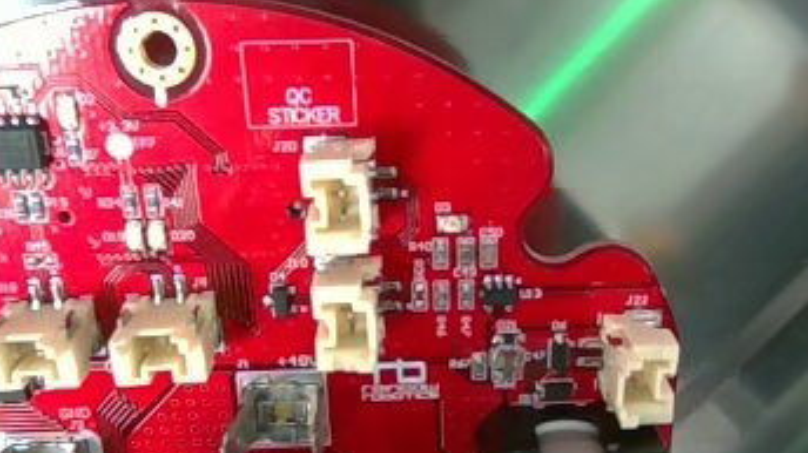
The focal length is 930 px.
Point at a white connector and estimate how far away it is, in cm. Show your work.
Position in the image: (640, 372)
Endpoints: (638, 318), (638, 426)
Size in pixels = 426 - 318 = 108 px
Physical size ≈ 1.1 cm
Depth = focal length × physical size / size in pixels = 930 × 1.1 / 108 = 9.5 cm
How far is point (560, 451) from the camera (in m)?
0.10
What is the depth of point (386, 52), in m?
0.08
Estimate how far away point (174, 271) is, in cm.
9.1
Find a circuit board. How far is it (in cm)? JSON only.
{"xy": [245, 350], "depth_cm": 9.4}
